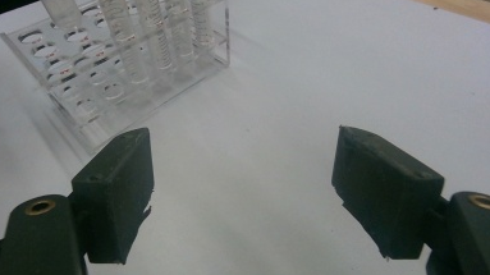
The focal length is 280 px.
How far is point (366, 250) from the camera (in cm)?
16.6
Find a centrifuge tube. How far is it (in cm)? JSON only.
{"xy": [136, 64], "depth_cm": 20.8}
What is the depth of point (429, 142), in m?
0.21
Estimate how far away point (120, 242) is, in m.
0.07
